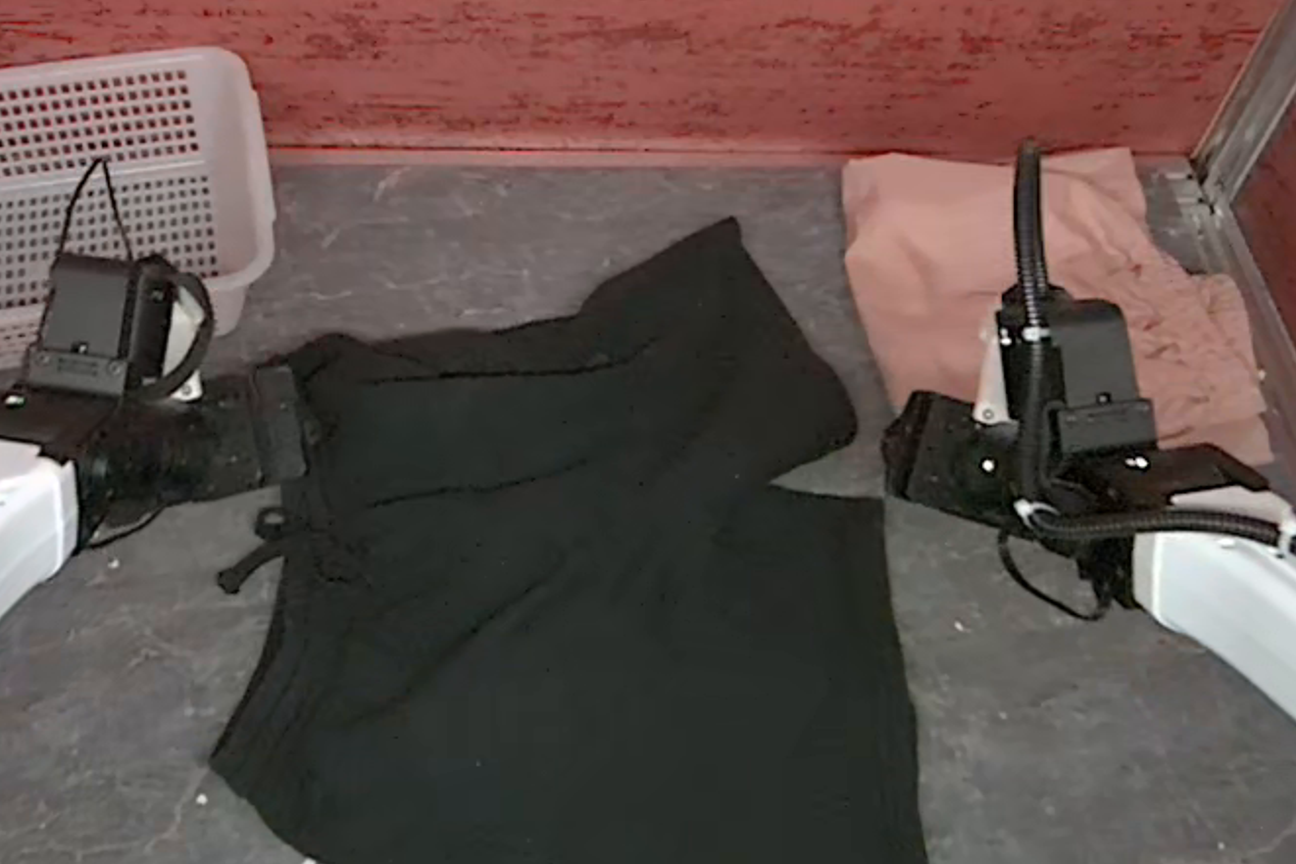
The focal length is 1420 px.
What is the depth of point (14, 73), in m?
1.171
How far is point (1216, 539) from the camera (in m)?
0.600
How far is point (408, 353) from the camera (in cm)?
108.7
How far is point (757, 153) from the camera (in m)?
1.269
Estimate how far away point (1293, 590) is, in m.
0.562
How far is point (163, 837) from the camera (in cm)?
86.9
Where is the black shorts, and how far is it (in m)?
(575, 600), 0.952 m
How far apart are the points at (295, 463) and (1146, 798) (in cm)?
57.5
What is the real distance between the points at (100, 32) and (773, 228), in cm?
58.2
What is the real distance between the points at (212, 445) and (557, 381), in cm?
31.9
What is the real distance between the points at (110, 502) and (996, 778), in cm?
59.2
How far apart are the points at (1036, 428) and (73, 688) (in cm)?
61.7
